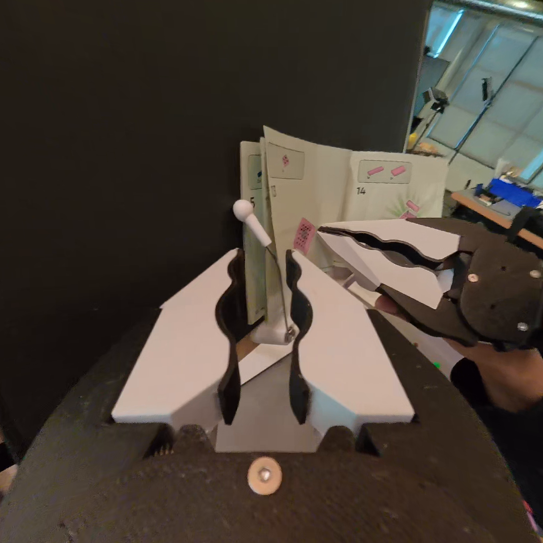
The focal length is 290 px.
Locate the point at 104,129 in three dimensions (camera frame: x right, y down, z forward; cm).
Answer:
(-5.0, -4.2, 8.7)

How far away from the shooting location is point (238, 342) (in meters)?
0.173

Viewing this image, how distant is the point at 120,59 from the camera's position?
8.6 centimetres

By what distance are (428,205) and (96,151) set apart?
0.281 meters

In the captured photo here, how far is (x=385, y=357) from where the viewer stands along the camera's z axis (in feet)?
0.253

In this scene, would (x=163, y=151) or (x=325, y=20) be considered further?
(x=325, y=20)

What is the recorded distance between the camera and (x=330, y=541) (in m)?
0.042

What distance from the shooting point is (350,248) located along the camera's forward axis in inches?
8.55

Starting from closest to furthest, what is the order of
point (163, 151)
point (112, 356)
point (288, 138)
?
point (112, 356) → point (163, 151) → point (288, 138)

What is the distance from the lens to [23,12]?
68mm

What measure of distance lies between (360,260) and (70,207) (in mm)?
181

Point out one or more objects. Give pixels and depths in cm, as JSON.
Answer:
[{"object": "pale green paper instruction booklet", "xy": [320, 194], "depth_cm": 20.9}, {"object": "dark matte backdrop panel", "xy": [113, 106], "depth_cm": 8.7}, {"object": "white ball-ended peg", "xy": [249, 218], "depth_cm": 14.5}, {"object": "white book stand", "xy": [270, 333], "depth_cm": 18.5}]

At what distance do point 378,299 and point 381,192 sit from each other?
0.097m

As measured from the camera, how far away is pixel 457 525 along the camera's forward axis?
0.043 metres

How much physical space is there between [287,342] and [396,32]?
284mm

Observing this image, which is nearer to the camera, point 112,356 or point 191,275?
point 112,356

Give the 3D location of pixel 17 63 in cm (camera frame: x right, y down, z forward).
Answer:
(-6.0, -4.8, 6.9)

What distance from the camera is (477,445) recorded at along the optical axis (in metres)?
0.058
